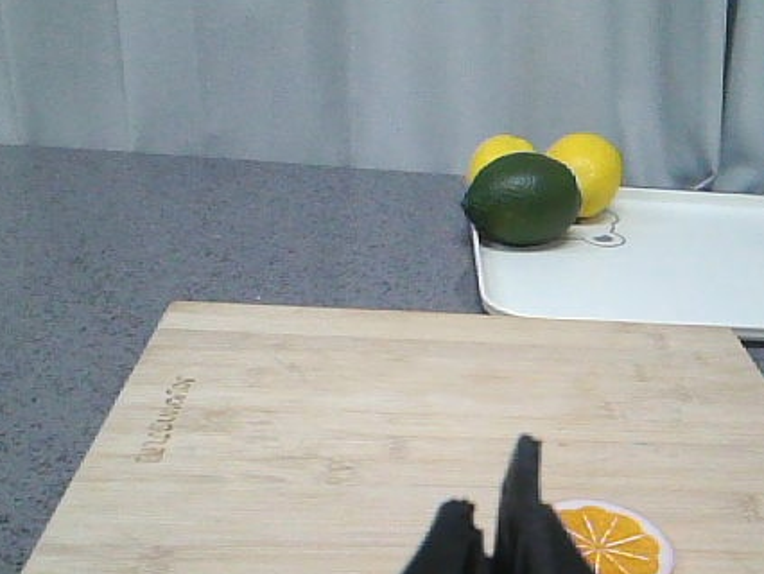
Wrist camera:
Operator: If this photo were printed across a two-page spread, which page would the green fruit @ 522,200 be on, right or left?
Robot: right
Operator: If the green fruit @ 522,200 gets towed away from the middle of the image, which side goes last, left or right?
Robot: left
